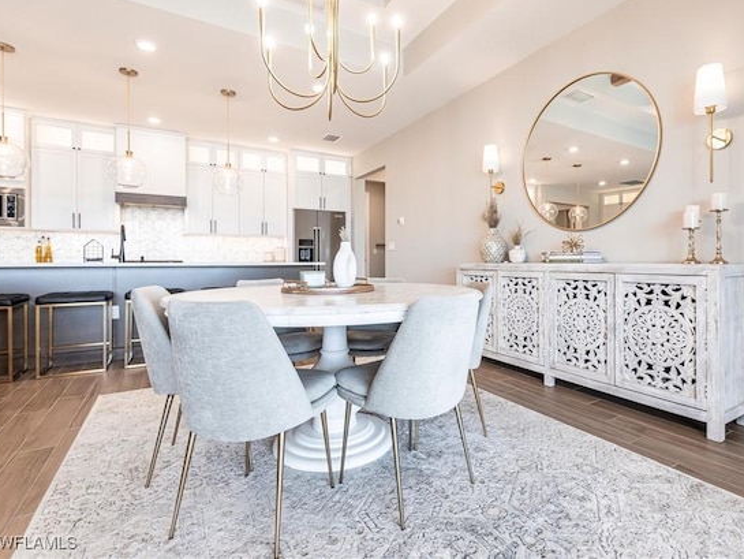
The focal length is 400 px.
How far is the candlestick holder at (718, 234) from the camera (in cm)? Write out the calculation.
Endpoints: (719, 210), (719, 264)
Real size ≈ 31.0 cm
Apparent size = 264 - 210 = 54 px
Depth = focal length · real size / apparent size = 400 · 31.0 / 54 = 229.6 cm
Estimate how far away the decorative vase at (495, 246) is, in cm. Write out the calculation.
Endpoints: (493, 228), (493, 263)
Real size ≈ 32.2 cm
Apparent size = 263 - 228 = 35 px
Depth = focal length · real size / apparent size = 400 · 32.2 / 35 = 368.0 cm
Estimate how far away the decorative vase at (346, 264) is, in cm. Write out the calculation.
Endpoints: (344, 241), (344, 287)
Real size ≈ 24.2 cm
Apparent size = 287 - 241 = 46 px
Depth = focal length · real size / apparent size = 400 · 24.2 / 46 = 210.4 cm
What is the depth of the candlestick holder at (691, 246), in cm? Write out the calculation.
Endpoints: (691, 228), (691, 264)
Real size ≈ 21.5 cm
Apparent size = 264 - 228 = 36 px
Depth = focal length · real size / apparent size = 400 · 21.5 / 36 = 238.9 cm
